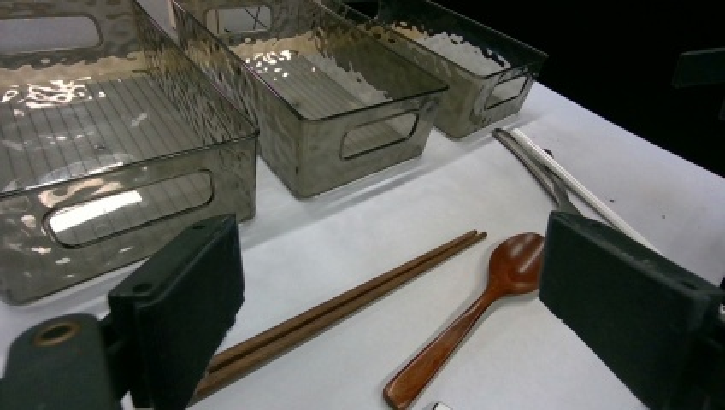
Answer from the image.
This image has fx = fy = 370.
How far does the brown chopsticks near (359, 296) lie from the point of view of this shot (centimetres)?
24.8 centimetres
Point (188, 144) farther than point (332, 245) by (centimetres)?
4.8 centimetres
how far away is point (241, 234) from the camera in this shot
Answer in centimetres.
26.9 centimetres
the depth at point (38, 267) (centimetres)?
19.4 centimetres
